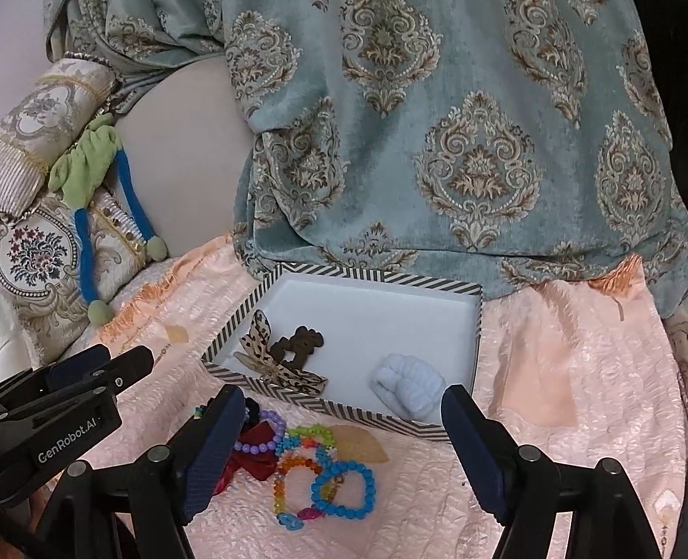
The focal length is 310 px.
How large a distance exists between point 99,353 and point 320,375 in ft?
0.830

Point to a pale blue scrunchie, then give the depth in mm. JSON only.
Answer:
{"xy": [409, 387], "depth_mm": 290}

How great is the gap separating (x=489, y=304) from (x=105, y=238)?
0.903 m

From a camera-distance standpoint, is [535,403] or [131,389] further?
[131,389]

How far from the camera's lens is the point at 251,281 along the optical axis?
56.9cm

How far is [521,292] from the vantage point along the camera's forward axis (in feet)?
1.349

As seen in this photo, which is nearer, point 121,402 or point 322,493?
point 322,493

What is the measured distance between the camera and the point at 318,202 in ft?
1.890

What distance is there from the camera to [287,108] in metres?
0.488

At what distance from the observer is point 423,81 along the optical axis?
0.439 m

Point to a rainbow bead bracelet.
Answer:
(293, 486)

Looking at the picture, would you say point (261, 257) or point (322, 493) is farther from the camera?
point (261, 257)

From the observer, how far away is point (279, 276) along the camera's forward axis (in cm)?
52.5

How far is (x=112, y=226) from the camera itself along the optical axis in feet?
2.277

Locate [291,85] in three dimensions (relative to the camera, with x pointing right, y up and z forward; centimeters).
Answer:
(-9.4, 36.3, 49.3)

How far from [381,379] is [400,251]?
252 mm

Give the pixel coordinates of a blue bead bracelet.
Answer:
(344, 488)

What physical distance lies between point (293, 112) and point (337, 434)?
50.1 cm

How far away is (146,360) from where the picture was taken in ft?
0.522

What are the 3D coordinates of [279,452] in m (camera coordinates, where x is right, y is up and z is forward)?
(-0.065, -0.174, 0.275)
